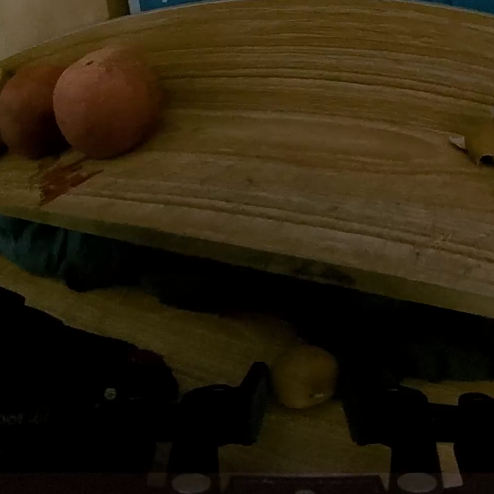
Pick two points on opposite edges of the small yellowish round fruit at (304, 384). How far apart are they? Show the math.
Actual size ≈ 2.6 cm
Endpoints: (304, 344), (304, 407)
Size in the image = 407 - 344 = 63 px
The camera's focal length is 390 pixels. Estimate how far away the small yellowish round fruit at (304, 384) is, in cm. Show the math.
Distance = focal length · actual size / size in the image = 390 · 2.6 / 63 = 16.1 cm
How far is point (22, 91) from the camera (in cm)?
17.1
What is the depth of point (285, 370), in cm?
14.8
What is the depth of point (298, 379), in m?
0.146
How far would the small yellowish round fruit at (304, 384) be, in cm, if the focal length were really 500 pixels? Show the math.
Distance = focal length · actual size / size in the image = 500 · 2.6 / 63 = 20.6 cm
